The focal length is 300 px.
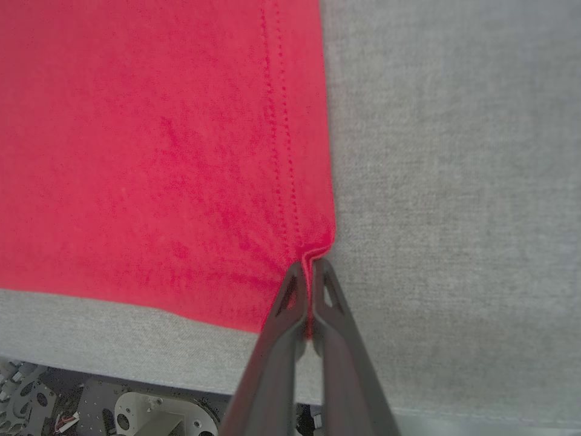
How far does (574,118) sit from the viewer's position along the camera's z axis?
80mm

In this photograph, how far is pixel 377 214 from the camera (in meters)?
0.101

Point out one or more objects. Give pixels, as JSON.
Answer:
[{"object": "red hem", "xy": [293, 181]}]

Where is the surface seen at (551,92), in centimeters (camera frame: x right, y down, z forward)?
(7.4, -3.6, 8.1)

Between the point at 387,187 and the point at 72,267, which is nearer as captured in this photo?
the point at 387,187

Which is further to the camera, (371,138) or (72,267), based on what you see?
(72,267)

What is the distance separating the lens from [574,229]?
0.275ft

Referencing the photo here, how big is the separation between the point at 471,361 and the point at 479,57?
0.099 meters

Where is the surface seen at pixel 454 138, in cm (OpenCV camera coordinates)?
(5.0, -2.4, 9.1)

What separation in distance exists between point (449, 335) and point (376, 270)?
0.035m

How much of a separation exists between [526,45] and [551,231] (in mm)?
54

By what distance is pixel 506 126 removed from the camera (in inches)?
3.38

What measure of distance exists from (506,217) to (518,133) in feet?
0.082

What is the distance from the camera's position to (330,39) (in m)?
0.095

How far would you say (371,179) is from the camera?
100mm

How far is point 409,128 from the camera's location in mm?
94

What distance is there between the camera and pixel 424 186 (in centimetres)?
9.6
